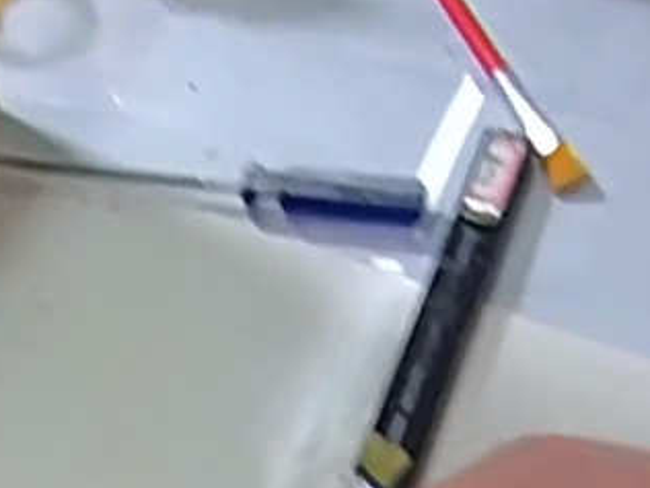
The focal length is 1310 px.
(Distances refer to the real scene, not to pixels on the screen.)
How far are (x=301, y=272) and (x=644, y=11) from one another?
0.14 metres

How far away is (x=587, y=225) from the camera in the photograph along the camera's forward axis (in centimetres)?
37.1

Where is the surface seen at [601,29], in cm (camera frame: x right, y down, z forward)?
(8.2, -6.4, 40.7)

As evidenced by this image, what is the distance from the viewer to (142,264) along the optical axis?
363 mm

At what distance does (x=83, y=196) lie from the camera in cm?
37.6

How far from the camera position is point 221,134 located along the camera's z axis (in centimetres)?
39.5

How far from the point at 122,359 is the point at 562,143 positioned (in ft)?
0.46

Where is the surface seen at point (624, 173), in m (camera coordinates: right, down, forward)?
(0.084, -0.019, 0.381)

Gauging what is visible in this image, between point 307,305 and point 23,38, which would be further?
point 23,38

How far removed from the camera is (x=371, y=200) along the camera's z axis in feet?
1.22

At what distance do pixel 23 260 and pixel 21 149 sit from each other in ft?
0.12

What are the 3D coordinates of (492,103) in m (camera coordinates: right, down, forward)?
(0.048, -0.040, 0.390)

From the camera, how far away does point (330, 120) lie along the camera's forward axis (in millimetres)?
398

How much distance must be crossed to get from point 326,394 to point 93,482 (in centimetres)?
6.3

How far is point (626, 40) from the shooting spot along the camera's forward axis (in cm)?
40.6

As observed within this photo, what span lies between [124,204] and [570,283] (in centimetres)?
12.5

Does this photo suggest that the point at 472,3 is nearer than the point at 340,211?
No

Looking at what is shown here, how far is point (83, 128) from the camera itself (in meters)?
0.40

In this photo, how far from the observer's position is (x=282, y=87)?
0.41 m

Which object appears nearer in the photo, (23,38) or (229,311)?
(229,311)

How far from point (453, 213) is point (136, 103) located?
10.6cm
